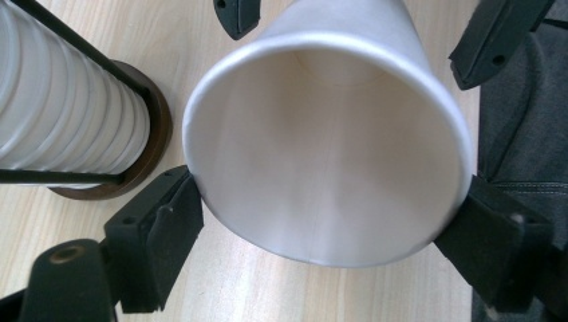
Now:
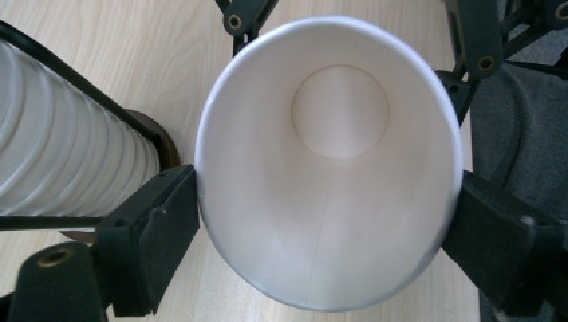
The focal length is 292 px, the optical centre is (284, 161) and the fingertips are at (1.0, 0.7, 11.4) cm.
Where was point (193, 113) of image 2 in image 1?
[184, 66]
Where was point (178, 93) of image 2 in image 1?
[168, 43]
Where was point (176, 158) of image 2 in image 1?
[167, 114]
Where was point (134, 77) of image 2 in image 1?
[119, 24]
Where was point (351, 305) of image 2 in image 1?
[347, 264]
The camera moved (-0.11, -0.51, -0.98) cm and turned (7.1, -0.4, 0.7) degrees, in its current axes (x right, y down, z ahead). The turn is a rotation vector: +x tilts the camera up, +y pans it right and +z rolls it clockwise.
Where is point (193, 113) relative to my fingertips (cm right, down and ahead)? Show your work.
Match in image 1: (184, 66)
Lens distortion: small
Corrected for the turn = (184, 66) rotated by (-7.1, 0.4, -0.7) degrees = (188, 106)
Parallax in y = 106 − 113 = -7 px, too small to triangulate
Estimated depth ≈ 24.9 cm
Right of the camera = (x − centre x) × depth / focal length = (193 − 284) × 24.9 / 292 = -7.8 cm
Down from the camera = (y − centre y) × depth / focal length = (113 − 161) × 24.9 / 292 = -4.1 cm
Offset = (right, down, depth) − fingertips = (-7.8, -4.1, 24.9) − (1.0, 0.7, 11.4) = (-8.8, -4.8, 13.5) cm
Between the fingers? no
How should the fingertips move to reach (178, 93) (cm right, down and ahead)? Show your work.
Match in image 1: (168, 43)
Lens distortion: small
Corrected for the turn = (168, 43) rotated by (-7.1, 0.4, -0.7) degrees = (174, 85)
Parallax in y = 85 − 93 = -8 px, too small to triangulate
Estimated depth ≈ 25.6 cm
Right of the camera = (x − centre x) × depth / focal length = (178 − 284) × 25.6 / 292 = -9.3 cm
Down from the camera = (y − centre y) × depth / focal length = (93 − 161) × 25.6 / 292 = -6.0 cm
Offset = (right, down, depth) − fingertips = (-9.3, -6.0, 25.6) − (1.0, 0.7, 11.4) = (-10.3, -6.7, 14.2) cm
Between the fingers? no
